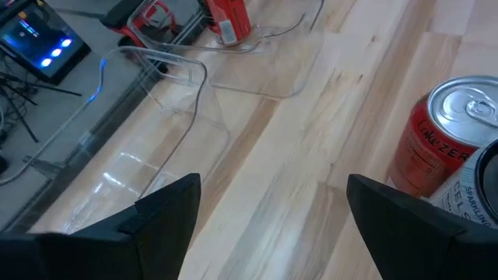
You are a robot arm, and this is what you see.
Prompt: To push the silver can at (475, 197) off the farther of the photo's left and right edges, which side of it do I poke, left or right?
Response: right

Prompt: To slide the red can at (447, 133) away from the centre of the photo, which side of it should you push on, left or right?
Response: left

